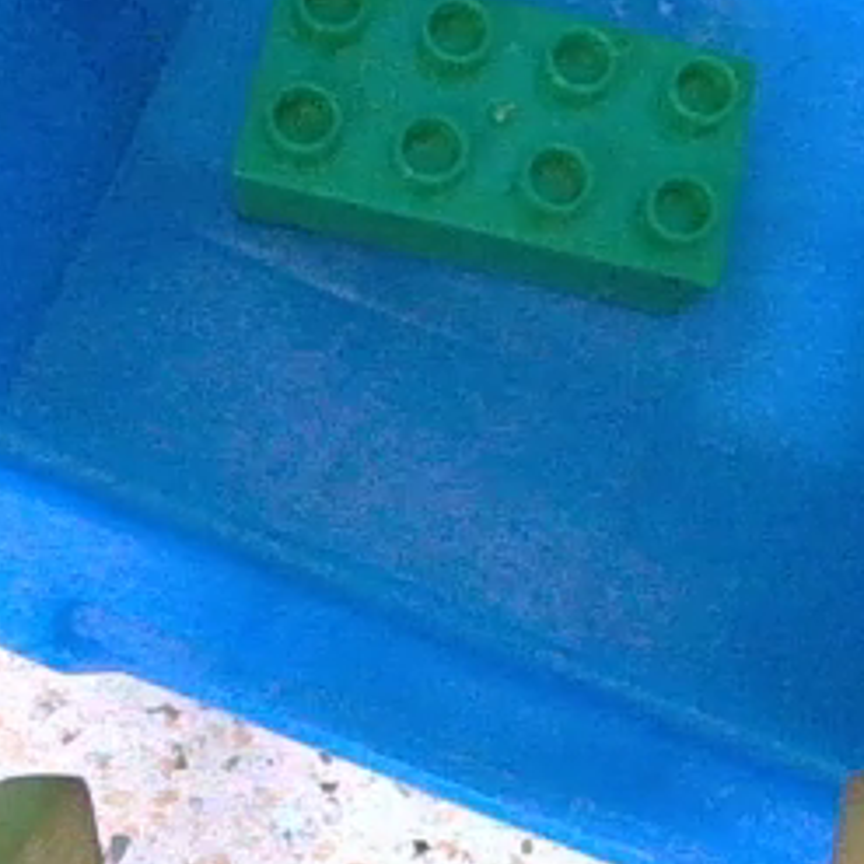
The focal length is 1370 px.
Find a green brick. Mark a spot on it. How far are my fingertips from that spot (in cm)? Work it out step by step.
Where the fingertips would meet: pixel (466, 844), depth ≈ 9.3 cm
Green brick: pixel (428, 120), depth ≈ 17.3 cm
Ahead = object depth - fingertip depth = 17.3 - 9.3 = 8.0 cm
Right of the fingertips ≈ -0.4 cm
Down from the fingertips ≈ -6.2 cm
Distance = sqrt(ahead^2 + right^2 + down^2) = sqrt(8.0^2 + (-0.4)^2 + (-6.2)^2) = 10.1 cm
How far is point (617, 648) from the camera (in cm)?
18.3
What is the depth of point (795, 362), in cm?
19.3
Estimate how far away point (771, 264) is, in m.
0.196
